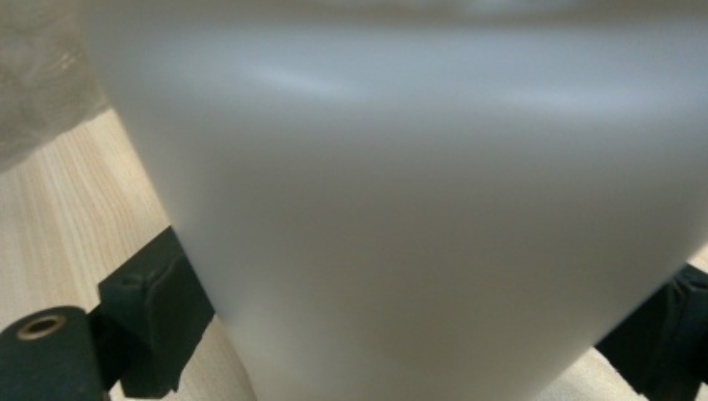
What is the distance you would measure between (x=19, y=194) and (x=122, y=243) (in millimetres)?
70

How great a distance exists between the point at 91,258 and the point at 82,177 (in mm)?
59

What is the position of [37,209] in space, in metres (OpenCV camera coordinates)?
(-0.151, 0.005, 0.172)

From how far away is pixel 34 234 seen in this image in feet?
0.53

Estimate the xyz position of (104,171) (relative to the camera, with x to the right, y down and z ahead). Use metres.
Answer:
(-0.133, -0.015, 0.193)

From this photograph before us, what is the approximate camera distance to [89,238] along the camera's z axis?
0.528ft

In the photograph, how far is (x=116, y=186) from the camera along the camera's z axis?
185mm

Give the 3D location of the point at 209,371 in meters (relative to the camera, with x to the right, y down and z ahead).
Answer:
(-0.049, 0.058, 0.122)

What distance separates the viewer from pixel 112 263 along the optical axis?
0.15m

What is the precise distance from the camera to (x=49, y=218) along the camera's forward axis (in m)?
0.17

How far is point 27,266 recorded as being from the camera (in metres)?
0.15

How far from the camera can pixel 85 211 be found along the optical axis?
0.567 feet

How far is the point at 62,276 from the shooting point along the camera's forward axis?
0.15 m

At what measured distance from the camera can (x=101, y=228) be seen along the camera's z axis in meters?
0.17
